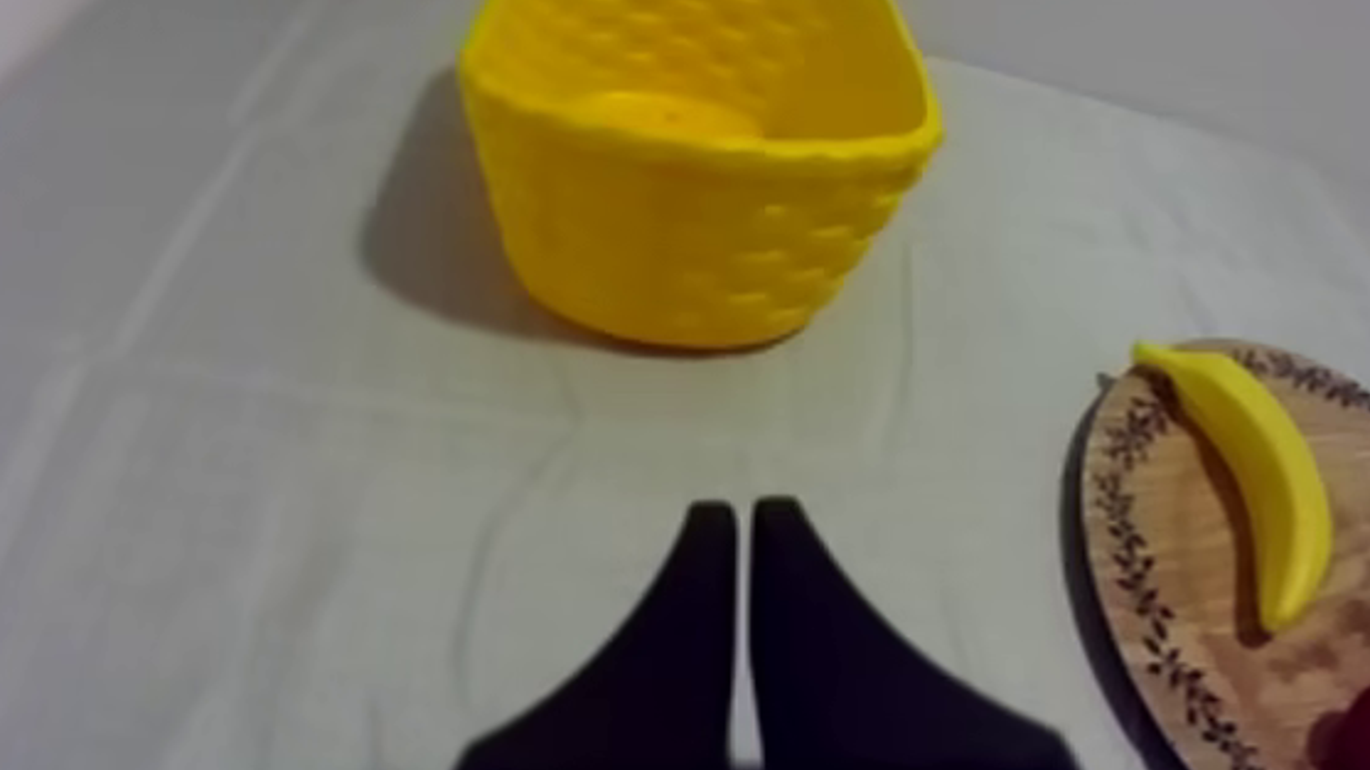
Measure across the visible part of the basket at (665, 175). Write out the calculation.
True size ≈ 17.1 cm
Edge pixels: (462, 66), (897, 197)
Apparent size = √((897 − 462)² + (197 − 66)²) = 454 px
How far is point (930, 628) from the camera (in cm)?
33.1
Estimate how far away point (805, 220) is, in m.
0.35
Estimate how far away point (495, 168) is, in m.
0.35
